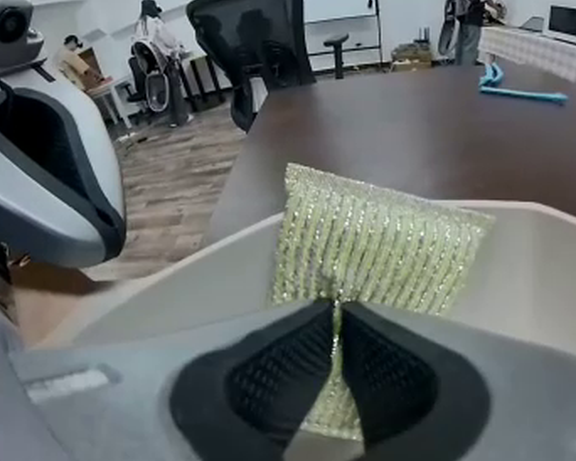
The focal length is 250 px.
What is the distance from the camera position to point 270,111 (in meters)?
0.517

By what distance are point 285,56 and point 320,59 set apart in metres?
2.809

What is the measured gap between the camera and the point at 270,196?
1.018 ft

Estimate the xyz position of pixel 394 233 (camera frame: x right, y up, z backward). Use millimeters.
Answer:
(49, -2, -113)

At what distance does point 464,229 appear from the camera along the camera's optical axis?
0.105 metres

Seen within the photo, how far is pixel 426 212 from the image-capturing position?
0.108 metres

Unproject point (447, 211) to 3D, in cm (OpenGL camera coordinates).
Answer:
(7.4, 0.7, -10.5)

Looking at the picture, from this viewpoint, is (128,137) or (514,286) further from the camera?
(128,137)

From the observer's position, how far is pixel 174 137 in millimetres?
2845

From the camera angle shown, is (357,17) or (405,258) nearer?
(405,258)

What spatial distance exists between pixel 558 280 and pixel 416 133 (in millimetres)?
307

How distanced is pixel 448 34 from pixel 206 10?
3.225m

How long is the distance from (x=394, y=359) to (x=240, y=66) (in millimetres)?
1259

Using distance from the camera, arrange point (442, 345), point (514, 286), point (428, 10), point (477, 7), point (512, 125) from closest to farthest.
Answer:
point (442, 345) → point (514, 286) → point (512, 125) → point (477, 7) → point (428, 10)

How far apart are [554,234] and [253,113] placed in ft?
4.108

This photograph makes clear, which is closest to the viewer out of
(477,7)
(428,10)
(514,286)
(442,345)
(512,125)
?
(442,345)

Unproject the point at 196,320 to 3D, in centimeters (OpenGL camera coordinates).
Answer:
(-5.0, -5.0, -14.1)

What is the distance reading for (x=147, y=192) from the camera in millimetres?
2040

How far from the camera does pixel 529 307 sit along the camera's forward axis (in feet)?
0.336

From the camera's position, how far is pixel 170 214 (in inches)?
68.42

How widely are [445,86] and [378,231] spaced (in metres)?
0.542

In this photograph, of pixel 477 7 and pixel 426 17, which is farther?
pixel 426 17

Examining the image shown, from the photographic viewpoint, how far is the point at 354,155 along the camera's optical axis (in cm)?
32.9
